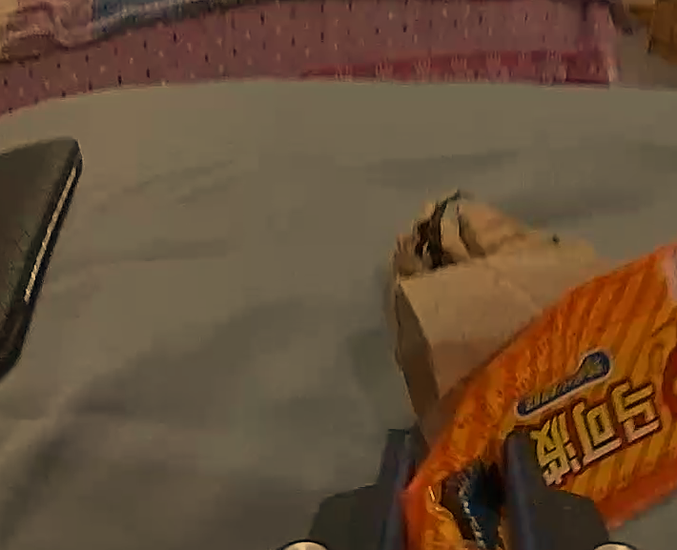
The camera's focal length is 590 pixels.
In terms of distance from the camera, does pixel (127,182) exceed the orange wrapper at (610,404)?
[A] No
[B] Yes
B
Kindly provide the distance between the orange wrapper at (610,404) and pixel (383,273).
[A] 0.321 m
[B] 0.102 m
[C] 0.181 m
B
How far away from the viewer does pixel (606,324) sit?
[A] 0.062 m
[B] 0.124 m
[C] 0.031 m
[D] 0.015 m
B
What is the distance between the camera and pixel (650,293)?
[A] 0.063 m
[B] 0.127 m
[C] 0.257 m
B
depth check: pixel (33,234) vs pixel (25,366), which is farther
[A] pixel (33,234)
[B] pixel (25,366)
A
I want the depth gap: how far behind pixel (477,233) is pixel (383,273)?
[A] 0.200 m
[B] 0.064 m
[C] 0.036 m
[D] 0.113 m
C
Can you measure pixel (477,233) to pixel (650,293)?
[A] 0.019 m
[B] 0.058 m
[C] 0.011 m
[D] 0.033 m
B
